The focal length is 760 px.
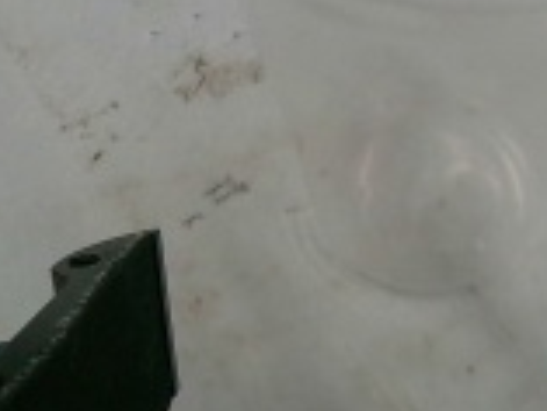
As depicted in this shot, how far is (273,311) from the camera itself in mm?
154

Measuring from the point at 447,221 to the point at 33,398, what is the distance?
0.106 m

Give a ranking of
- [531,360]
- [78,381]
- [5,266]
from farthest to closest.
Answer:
1. [5,266]
2. [531,360]
3. [78,381]

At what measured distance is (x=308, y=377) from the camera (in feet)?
0.482

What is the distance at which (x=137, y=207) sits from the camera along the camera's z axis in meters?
0.169

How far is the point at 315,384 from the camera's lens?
146 mm

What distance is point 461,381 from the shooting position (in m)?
0.143

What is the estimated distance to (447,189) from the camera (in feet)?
0.532

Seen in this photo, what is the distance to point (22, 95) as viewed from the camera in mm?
186

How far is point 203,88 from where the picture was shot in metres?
0.182

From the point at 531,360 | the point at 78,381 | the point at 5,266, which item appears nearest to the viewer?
the point at 78,381

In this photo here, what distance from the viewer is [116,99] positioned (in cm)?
18.3

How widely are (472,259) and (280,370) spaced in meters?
0.045

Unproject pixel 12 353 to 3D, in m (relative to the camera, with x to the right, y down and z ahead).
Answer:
(-0.024, 0.014, 0.075)

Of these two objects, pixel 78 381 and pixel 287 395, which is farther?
pixel 287 395

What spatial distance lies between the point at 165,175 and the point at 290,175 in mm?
27

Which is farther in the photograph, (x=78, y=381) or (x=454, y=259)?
(x=454, y=259)

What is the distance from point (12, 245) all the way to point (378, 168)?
0.079 m

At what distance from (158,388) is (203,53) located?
105mm

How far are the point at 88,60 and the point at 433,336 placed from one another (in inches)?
4.12

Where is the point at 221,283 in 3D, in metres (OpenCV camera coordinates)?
(-0.010, 0.016, 0.158)

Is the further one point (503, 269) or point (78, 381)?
point (503, 269)

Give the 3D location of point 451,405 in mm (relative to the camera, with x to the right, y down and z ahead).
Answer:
(34, 38, 141)
